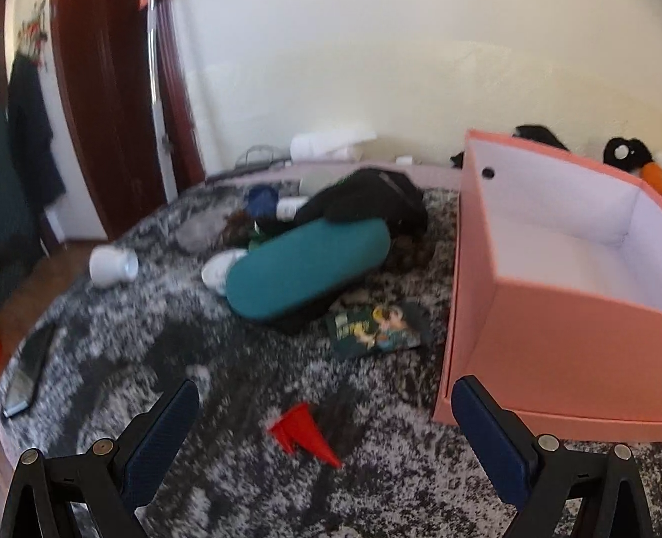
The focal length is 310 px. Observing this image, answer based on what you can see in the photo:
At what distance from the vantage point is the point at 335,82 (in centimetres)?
64.8

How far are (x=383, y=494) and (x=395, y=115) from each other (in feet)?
2.354

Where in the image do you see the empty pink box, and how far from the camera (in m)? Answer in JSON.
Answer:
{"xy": [577, 342], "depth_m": 0.110}

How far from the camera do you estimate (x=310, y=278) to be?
26.8 cm

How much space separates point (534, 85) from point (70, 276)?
2349mm

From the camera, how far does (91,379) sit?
0.229 meters

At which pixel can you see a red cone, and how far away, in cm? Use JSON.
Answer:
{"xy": [305, 434], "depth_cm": 18.0}

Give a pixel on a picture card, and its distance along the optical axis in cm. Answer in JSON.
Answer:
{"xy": [377, 329], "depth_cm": 24.8}

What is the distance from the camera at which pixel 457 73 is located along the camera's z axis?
53.9 cm

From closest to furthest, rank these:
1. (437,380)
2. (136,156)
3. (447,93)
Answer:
(437,380)
(447,93)
(136,156)

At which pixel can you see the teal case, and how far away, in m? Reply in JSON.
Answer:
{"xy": [307, 267], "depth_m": 0.269}

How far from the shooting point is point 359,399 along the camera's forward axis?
0.206m

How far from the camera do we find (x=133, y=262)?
14.57 inches

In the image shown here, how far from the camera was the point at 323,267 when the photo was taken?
0.885 ft

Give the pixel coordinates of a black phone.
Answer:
(30, 370)

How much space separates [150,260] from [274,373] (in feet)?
0.983

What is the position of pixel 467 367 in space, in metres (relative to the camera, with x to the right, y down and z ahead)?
(0.072, 0.051, 0.144)

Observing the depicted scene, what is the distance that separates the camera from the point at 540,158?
32.2 cm

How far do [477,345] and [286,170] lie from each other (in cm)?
59.9

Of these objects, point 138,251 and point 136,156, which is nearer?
point 138,251

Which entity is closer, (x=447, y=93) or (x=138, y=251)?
(x=138, y=251)

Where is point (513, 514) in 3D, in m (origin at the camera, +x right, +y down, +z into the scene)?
(0.115, 0.148, 0.118)
